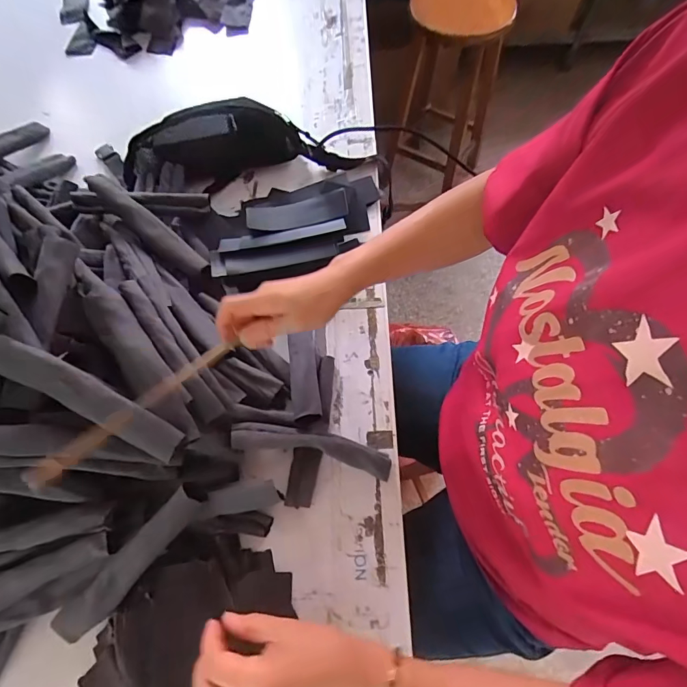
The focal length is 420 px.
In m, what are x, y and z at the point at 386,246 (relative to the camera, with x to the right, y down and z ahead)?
(0.047, -0.107, 0.460)

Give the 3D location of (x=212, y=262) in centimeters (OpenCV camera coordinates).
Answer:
(-17.8, -10.9, 56.4)

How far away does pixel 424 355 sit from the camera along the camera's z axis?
63.8 cm

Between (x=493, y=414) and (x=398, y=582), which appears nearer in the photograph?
(x=493, y=414)

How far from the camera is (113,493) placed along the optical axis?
43.6 centimetres

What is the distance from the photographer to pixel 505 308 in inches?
13.73

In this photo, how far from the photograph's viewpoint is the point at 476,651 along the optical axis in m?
0.505

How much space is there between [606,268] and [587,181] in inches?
2.52

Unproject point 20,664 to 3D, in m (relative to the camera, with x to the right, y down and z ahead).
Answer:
(-0.325, 0.323, 0.420)

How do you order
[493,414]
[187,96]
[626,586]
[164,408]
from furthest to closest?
[187,96] → [164,408] → [493,414] → [626,586]

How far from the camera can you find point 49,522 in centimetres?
41.6

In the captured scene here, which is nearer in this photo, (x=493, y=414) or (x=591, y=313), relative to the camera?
(x=591, y=313)

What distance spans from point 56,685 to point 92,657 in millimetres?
38

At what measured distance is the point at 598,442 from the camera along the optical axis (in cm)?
25.0

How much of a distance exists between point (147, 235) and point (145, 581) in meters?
0.407

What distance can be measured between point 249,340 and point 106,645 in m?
0.337

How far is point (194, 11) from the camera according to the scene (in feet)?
2.836

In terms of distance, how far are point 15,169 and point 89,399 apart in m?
0.528

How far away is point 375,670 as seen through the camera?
0.328 meters

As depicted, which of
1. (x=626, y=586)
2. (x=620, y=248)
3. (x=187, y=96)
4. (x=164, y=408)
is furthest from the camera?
(x=187, y=96)

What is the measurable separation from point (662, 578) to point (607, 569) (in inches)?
1.29

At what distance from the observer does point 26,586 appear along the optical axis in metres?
0.417

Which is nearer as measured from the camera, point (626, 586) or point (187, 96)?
point (626, 586)
